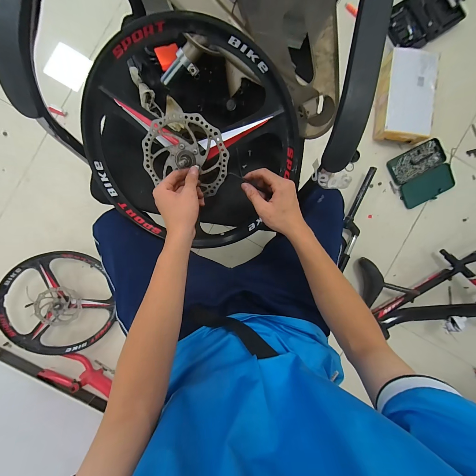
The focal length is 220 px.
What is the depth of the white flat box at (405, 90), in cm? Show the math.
Opposite edges: (410, 48), (399, 142)
Real size ≈ 40.1 cm
Size in the image = √((410 − 399)² + (142 − 48)²) = 95 px
Depth = focal length × real size ÷ size in the image = 220 × 40.1 ÷ 95 = 92.9 cm
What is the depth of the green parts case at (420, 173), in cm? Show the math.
Opposite edges: (392, 180), (445, 155)
Real size ≈ 26.9 cm
Size in the image = √((445 − 392)² + (180 − 155)²) = 59 px
Depth = focal length × real size ÷ size in the image = 220 × 26.9 ÷ 59 = 100.3 cm
